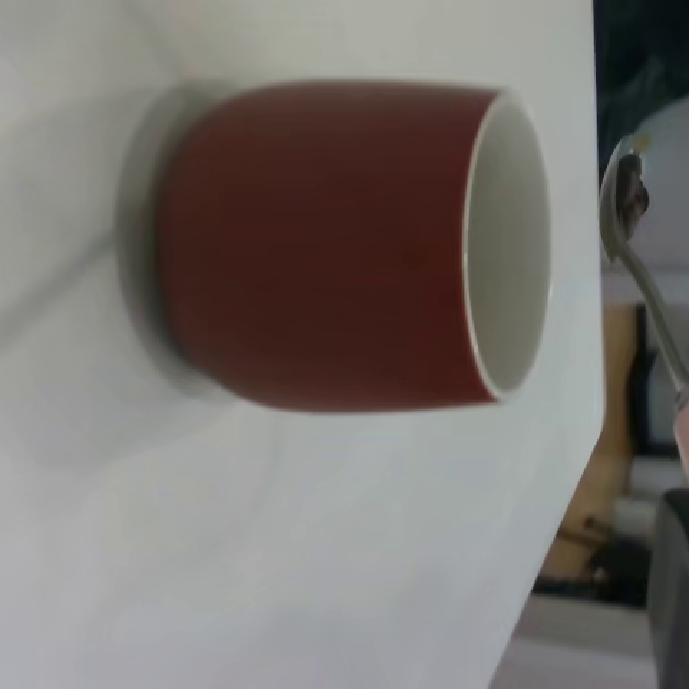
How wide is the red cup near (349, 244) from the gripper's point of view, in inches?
4.4 inches

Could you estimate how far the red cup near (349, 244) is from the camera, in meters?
0.204 meters

